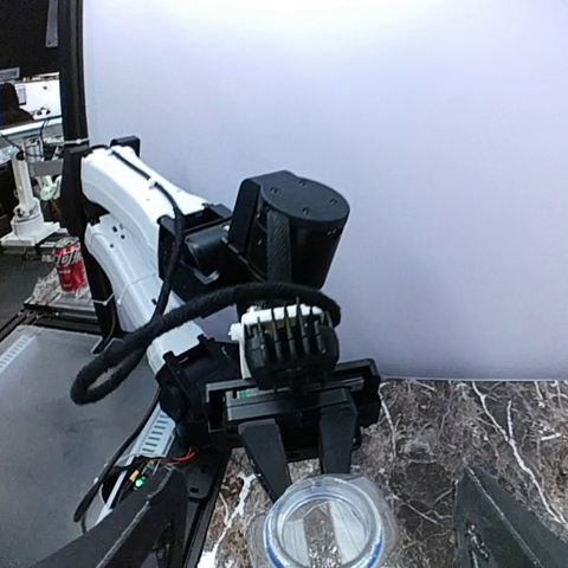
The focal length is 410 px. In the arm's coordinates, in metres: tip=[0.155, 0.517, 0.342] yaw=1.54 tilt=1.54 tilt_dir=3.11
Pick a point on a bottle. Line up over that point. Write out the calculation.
Bottle: at (333, 521)
Where the gripper would land: (321, 491)
Gap right in the picture ≈ 0.003 m
Gap up in the picture ≈ -0.007 m
Picture right, in the arm's axes = (cos(yaw), sin(yaw)) = (cos(1.54), sin(1.54)) = (0.031, 1.000)
Picture up, in the arm's axes = (-sin(yaw), cos(yaw)) = (-1.000, 0.031)
Move = gap right × picture right + gap up × picture up = 0.003 × (0.031, 1.000) + (-0.007) × (-1.000, 0.031) = (0.007, 0.003) m
New position = tip + move = (0.155, 0.517) + (0.007, 0.003) = (0.162, 0.520) m
Distance to move = √(0.007² + 0.003²) = 0.008 m
Lined up before moving (within 0.02 m)? 0.008 < 0.02, so yes
